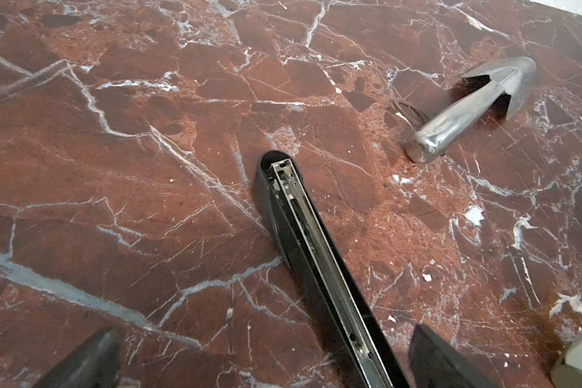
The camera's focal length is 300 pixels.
In order to align with the metal trowel at (472, 108), should the arm translate left or right?

Right

From the camera's perspective on the wrist, up or down to point at the metal trowel at (472, 108)?

Up

How far to go forward till I'm level with the metal trowel at (472, 108)?

About 0.192 metres

